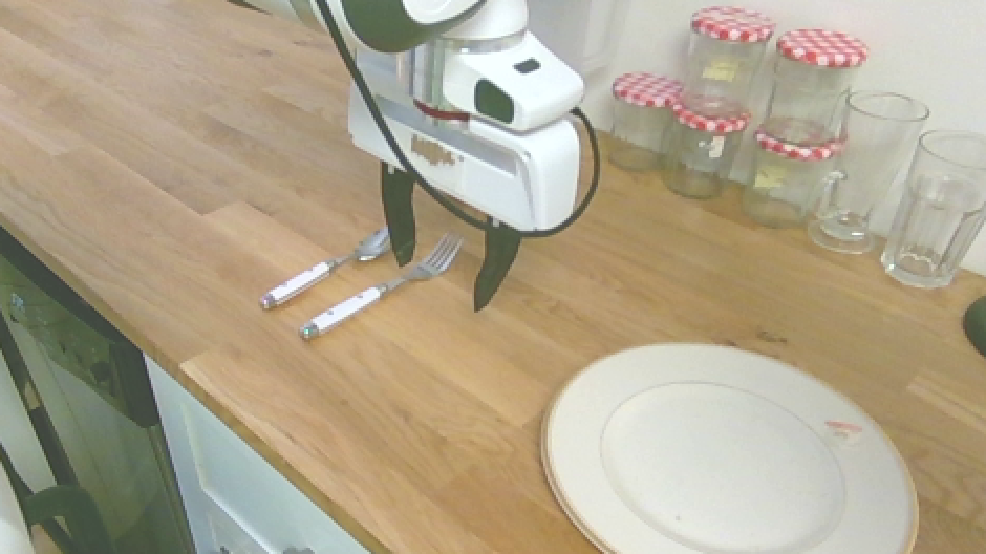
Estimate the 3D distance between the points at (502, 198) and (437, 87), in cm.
8.8
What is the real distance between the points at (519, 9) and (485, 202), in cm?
13.0
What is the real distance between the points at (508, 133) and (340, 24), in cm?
13.7
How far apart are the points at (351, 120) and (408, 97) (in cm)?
7.1
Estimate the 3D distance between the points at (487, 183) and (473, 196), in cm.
1.9
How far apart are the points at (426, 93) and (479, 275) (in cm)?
15.2
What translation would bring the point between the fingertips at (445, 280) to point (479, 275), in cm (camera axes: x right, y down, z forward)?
2.5, 0.0, -4.8
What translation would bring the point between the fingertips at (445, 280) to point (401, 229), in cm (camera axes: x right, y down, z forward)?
-3.6, -4.1, -0.7
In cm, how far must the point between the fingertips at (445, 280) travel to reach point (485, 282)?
5.8
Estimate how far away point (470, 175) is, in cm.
58.7
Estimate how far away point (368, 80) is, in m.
0.617
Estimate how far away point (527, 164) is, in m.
0.542
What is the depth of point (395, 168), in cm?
65.1
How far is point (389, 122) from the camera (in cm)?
62.2
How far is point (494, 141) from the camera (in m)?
0.561
